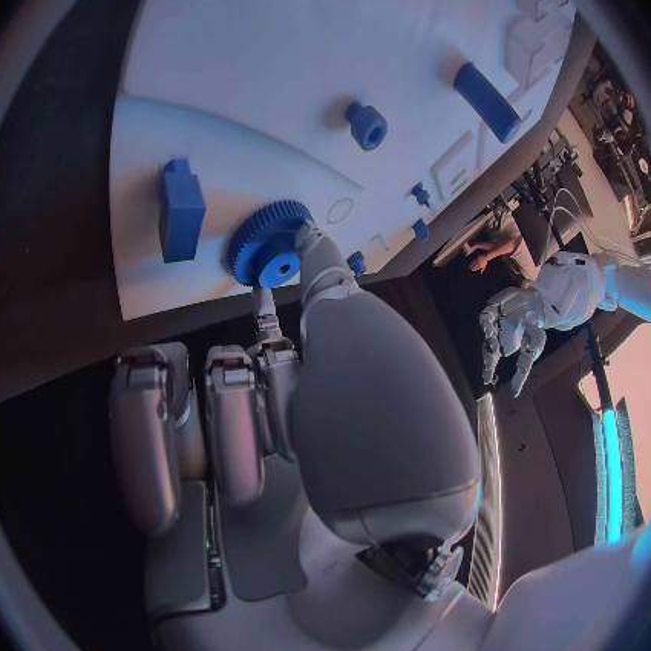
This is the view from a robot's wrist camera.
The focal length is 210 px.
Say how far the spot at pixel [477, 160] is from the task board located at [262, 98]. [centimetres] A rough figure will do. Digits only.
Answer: 27
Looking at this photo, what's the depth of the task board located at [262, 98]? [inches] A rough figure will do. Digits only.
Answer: 2
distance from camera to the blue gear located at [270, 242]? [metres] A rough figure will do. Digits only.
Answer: 0.11
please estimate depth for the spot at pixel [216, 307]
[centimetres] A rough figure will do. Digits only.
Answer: 17
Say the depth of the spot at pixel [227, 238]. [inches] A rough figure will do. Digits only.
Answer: 4
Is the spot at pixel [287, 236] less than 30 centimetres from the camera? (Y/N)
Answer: Y
